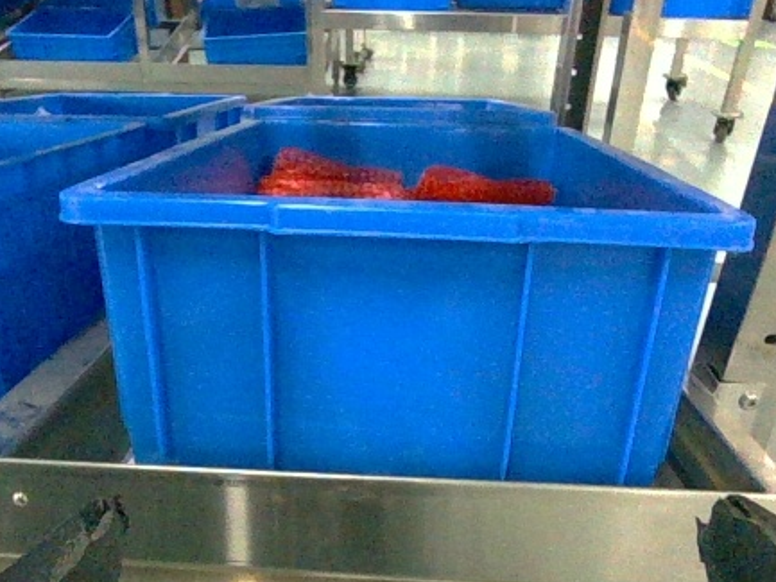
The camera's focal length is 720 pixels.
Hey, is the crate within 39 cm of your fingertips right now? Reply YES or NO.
YES
